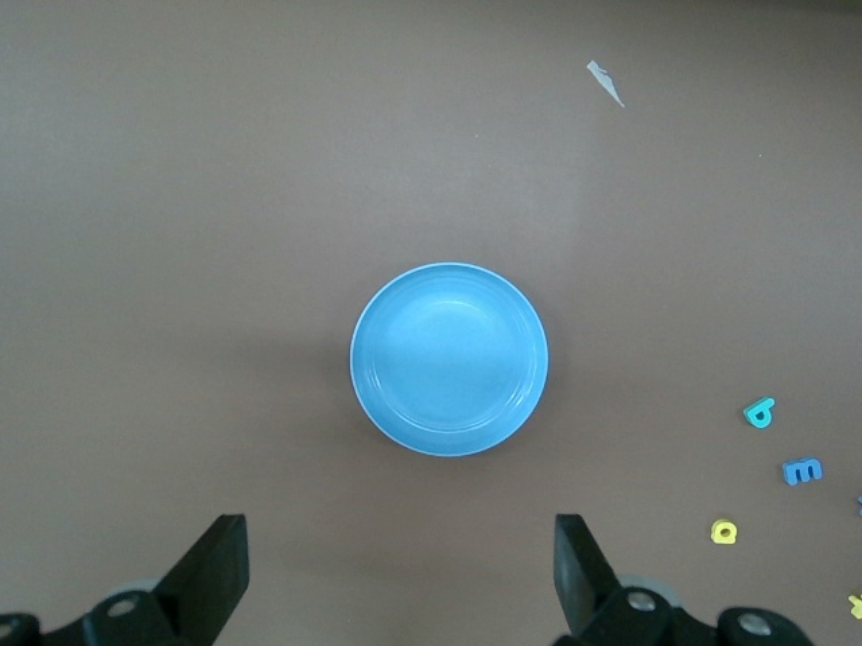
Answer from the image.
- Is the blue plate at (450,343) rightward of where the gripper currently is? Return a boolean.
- true
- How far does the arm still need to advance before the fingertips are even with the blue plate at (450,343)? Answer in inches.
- approximately 14.8 in
